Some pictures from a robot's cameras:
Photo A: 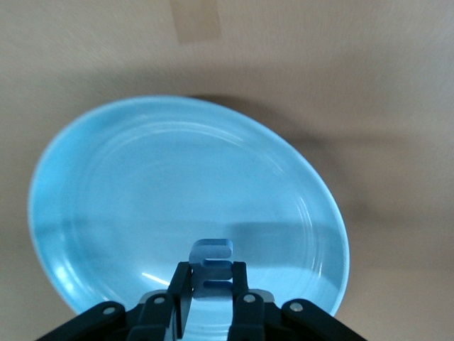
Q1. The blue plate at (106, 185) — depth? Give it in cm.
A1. 17.2

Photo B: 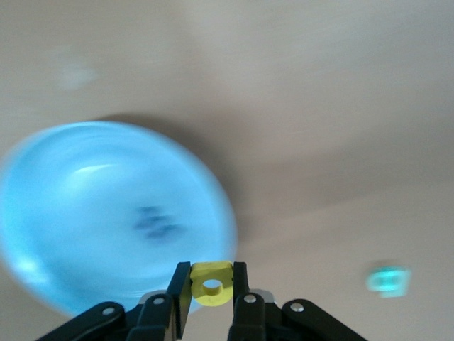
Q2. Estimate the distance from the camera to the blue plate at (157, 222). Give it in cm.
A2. 24.7

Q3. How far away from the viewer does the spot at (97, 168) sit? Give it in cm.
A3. 23.1

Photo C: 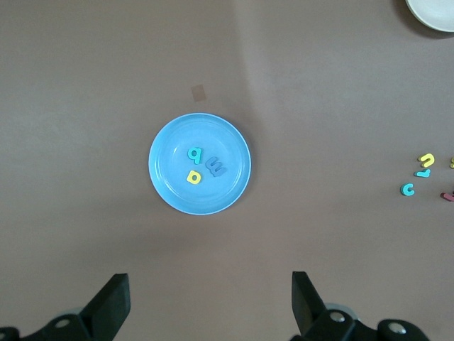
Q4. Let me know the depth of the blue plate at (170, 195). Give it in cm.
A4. 54.7

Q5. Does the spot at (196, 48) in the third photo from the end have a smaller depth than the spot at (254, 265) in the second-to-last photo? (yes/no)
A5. yes

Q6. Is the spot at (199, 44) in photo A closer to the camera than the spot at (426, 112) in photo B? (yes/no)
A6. yes

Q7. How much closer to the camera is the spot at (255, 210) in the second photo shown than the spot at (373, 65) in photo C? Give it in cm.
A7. 27.8

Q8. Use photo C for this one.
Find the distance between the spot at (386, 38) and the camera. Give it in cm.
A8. 51.8

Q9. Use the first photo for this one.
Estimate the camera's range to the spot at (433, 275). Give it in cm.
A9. 16.9

